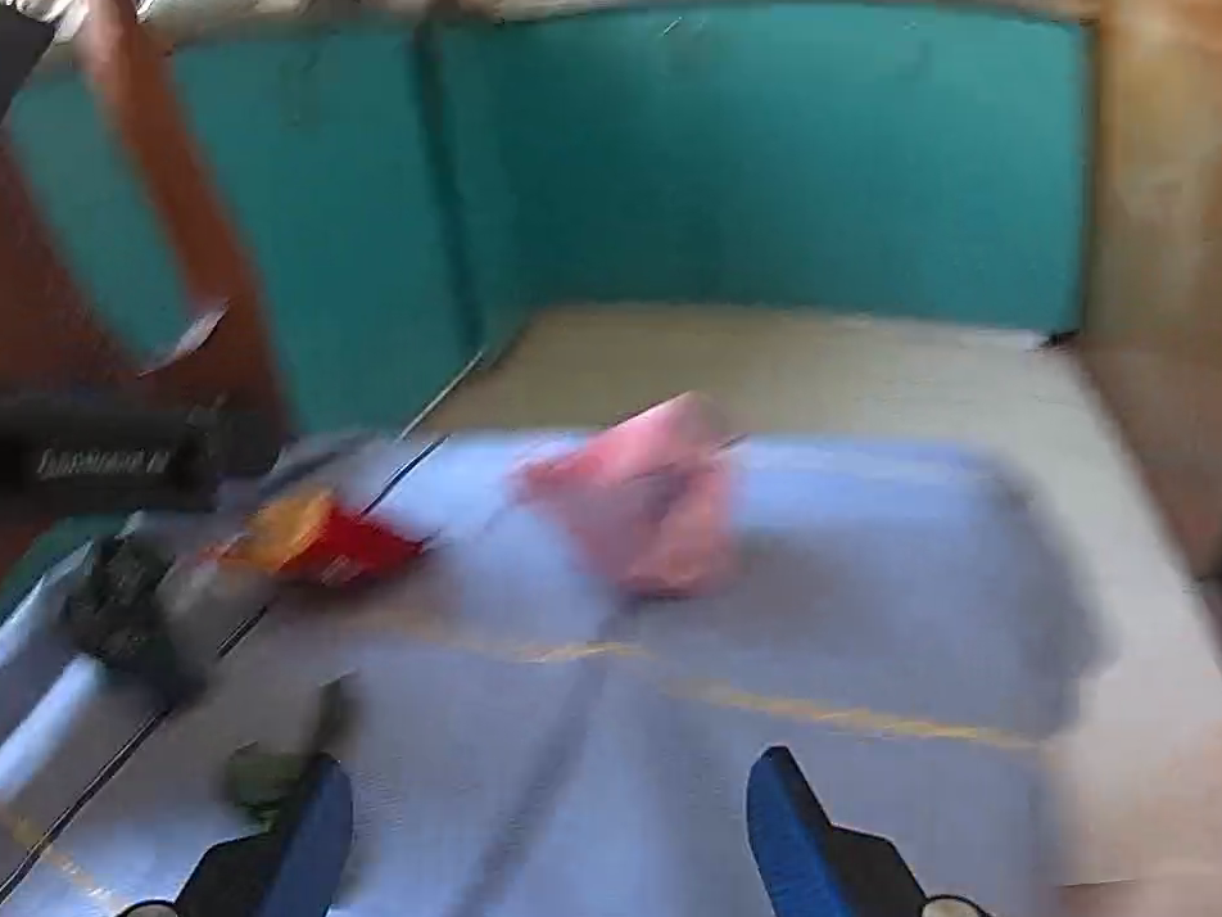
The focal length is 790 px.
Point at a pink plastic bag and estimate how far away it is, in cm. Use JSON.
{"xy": [641, 501], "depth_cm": 27.6}
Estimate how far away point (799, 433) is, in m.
1.277
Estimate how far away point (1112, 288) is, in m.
1.185
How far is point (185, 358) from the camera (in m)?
0.380
